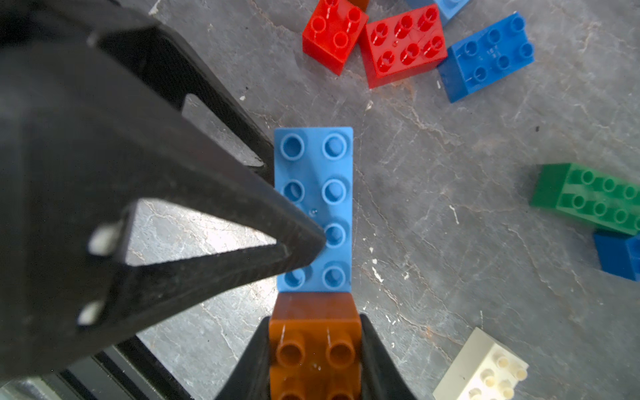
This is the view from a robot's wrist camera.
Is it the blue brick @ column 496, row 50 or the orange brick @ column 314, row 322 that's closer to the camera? the orange brick
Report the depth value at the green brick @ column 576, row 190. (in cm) roughly 15.3 centimetres
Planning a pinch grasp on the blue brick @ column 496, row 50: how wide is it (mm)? roughly 32 millimetres
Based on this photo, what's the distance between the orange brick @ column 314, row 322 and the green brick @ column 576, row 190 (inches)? roughly 7.9 inches
